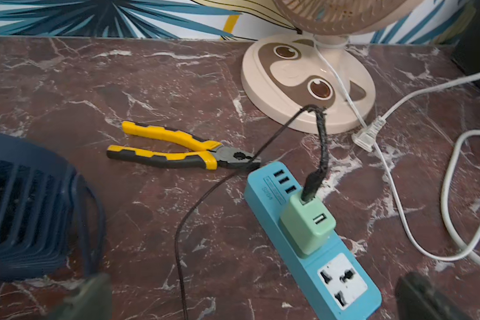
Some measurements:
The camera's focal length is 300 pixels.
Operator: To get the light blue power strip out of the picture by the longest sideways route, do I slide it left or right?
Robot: left
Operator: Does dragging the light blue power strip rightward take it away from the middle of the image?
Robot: yes
